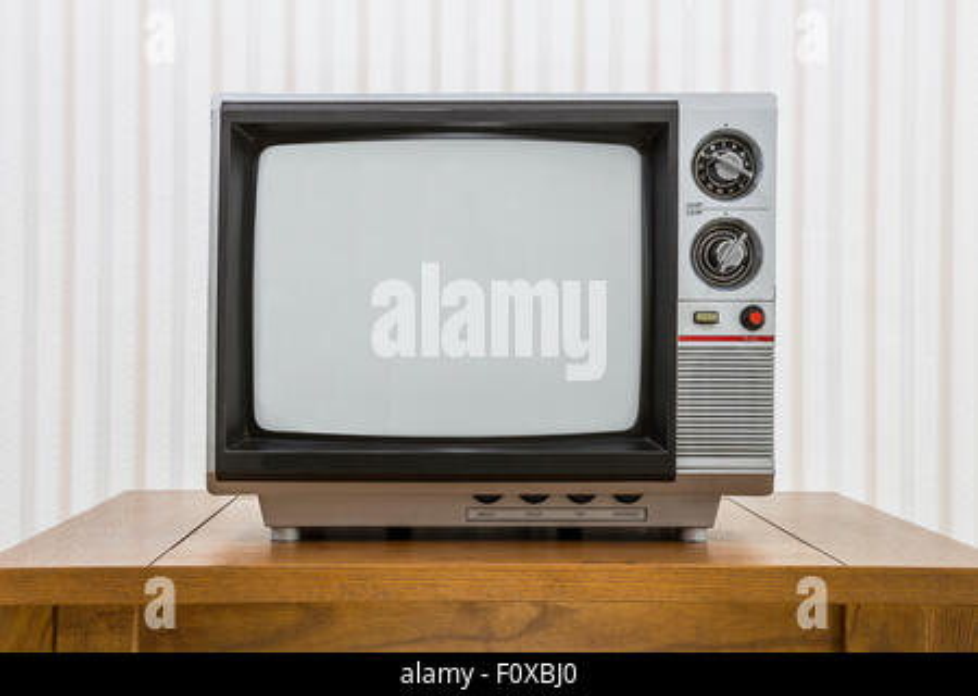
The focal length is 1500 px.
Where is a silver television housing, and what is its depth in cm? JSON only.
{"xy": [703, 373], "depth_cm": 105.7}
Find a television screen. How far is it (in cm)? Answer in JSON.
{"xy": [448, 286], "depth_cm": 106.3}
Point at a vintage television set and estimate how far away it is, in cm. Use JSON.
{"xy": [492, 307], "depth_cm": 106.3}
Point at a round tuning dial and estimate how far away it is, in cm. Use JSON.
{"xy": [726, 253], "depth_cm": 105.4}
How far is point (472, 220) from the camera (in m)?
1.06
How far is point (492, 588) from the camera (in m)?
0.99
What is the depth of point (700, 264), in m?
1.06
